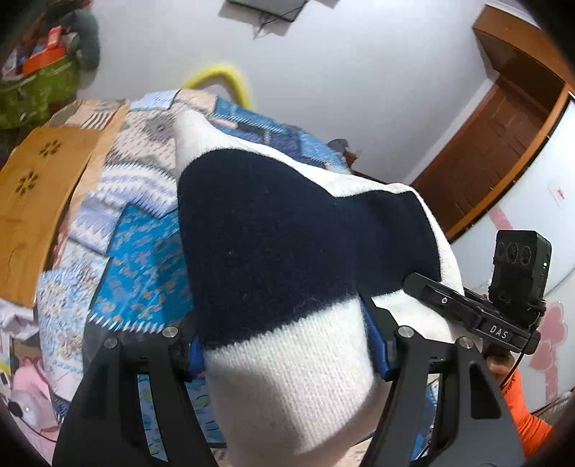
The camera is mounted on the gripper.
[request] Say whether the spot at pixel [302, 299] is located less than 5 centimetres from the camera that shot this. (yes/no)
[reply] No.
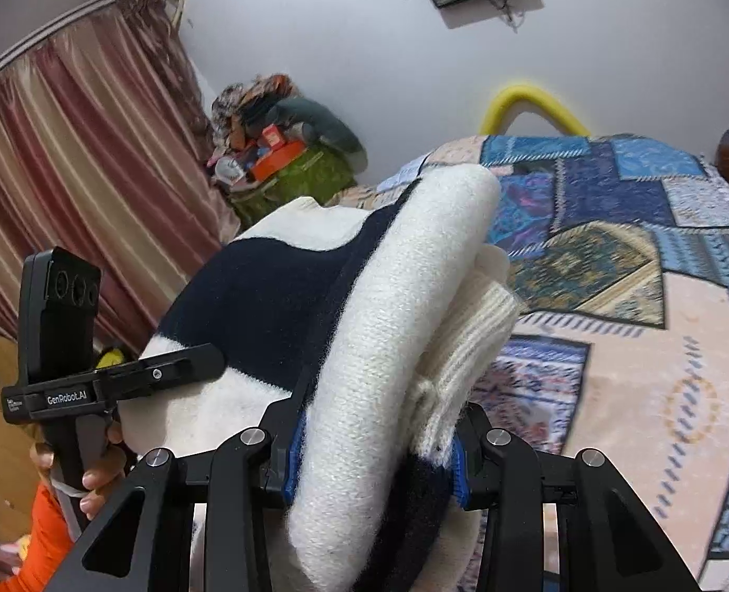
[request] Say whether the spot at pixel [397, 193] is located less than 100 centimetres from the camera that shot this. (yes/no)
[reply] Yes.
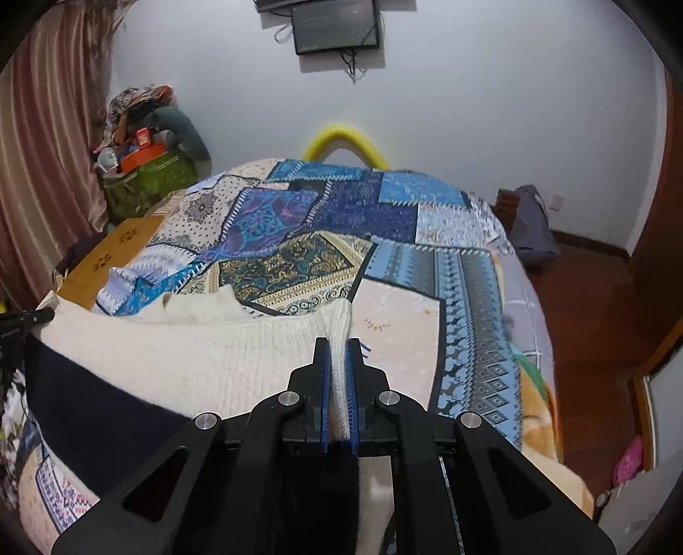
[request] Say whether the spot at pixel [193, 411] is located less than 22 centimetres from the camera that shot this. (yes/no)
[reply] Yes.
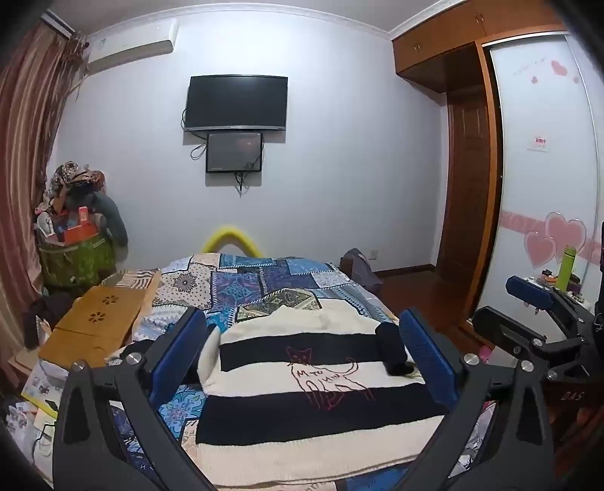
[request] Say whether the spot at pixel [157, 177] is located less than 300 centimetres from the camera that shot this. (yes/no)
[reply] Yes.
